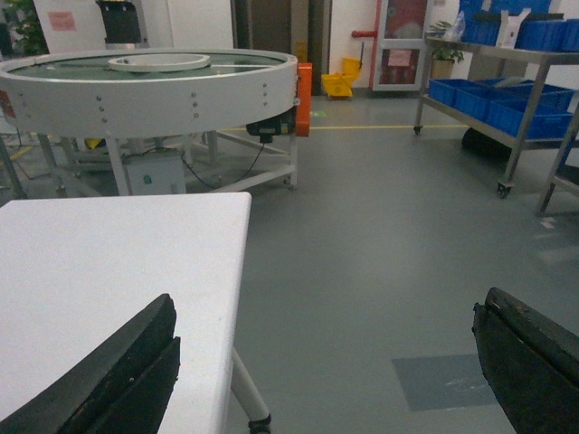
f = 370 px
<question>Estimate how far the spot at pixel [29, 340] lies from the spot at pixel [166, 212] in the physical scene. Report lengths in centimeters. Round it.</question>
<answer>~32 cm</answer>
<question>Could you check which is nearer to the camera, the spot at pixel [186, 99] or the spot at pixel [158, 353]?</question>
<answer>the spot at pixel [158, 353]</answer>
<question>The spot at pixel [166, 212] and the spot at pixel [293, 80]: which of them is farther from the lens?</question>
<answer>the spot at pixel [293, 80]</answer>
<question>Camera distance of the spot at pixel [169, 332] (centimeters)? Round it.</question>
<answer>~10 cm</answer>
